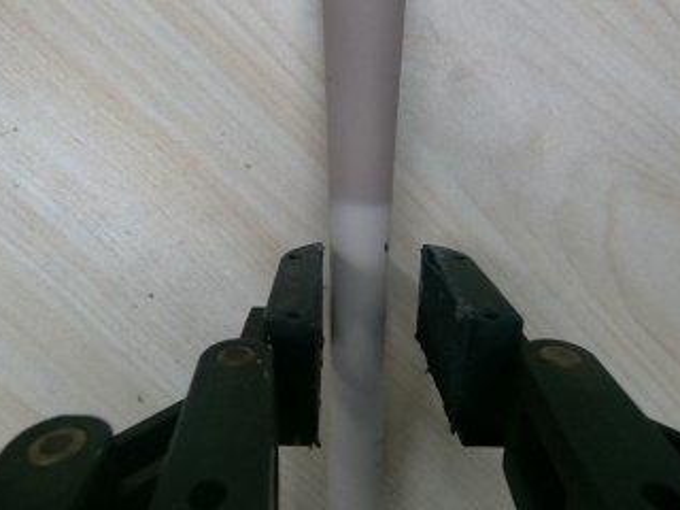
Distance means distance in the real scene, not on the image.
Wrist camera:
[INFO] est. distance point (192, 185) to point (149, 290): 3 centimeters.
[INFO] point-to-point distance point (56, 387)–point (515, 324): 12 centimeters.
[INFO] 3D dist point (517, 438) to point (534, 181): 7 centimeters.
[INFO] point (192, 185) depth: 12 centimeters.
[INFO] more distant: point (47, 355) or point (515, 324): Point (47, 355).
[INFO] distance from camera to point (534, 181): 12 centimeters.
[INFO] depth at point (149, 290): 12 centimeters.
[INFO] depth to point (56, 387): 13 centimeters.
